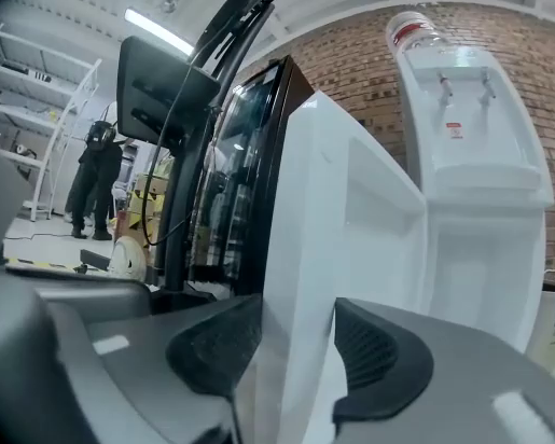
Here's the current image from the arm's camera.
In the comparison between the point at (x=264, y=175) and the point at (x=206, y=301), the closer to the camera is the point at (x=206, y=301).
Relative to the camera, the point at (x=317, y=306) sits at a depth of 84 mm.
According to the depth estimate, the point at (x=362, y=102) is 677 mm from the camera.
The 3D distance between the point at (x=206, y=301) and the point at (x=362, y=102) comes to 1073 mm.
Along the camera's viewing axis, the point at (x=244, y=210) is 451 mm out.
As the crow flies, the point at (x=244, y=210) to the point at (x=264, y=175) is 116 mm.
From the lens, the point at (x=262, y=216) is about 450 mm away.
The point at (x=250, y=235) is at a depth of 428 mm.
